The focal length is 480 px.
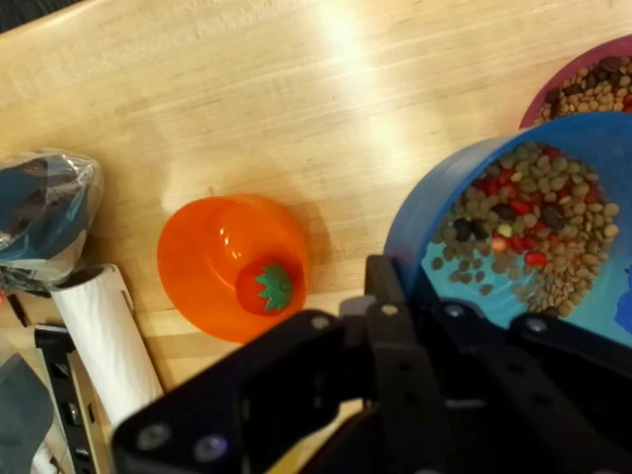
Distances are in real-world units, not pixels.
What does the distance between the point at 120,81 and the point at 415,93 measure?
0.224m

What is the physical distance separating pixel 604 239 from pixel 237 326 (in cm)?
26.2

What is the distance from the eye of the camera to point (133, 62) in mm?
363

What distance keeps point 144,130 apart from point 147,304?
0.163 metres

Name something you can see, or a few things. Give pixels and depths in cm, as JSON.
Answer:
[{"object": "orange bowl", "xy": [195, 263], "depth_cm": 39.1}]

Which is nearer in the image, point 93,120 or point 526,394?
point 526,394

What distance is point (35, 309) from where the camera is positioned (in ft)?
1.596

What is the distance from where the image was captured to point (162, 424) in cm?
8.5

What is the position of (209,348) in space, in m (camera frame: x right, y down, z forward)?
(-0.099, 0.104, 0.449)

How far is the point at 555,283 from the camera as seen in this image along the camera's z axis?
0.218m

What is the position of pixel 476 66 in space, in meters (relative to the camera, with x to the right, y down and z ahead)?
(0.100, -0.107, 0.304)

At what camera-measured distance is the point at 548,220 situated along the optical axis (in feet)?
0.692

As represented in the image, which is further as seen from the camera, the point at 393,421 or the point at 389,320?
the point at 389,320

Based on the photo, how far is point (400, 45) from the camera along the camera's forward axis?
1.020 ft

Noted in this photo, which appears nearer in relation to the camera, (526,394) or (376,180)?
(526,394)

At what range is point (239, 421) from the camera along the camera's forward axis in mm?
89

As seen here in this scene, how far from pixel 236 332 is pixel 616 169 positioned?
0.279 metres

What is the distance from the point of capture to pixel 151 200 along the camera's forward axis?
40.4 centimetres
